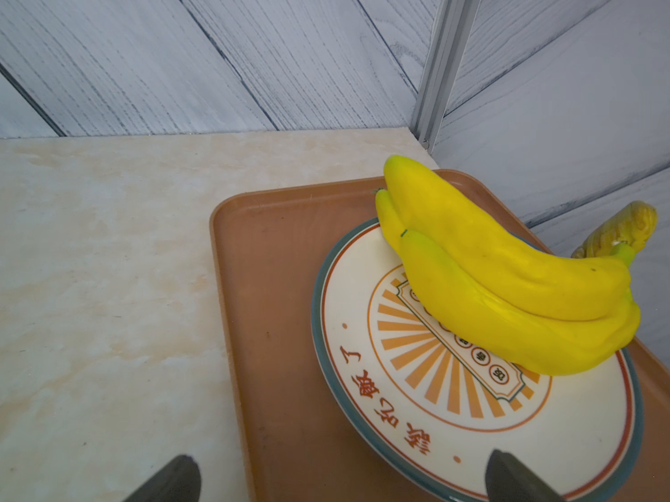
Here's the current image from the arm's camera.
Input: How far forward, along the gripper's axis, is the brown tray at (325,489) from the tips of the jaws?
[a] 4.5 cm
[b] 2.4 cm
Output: b
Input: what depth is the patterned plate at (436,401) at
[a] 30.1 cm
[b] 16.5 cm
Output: b
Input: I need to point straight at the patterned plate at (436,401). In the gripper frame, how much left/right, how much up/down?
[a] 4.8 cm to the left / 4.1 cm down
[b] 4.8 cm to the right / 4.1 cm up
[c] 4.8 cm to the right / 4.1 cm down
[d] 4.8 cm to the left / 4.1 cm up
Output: c
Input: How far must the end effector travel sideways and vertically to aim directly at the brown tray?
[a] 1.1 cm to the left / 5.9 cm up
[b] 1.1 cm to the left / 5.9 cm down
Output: b
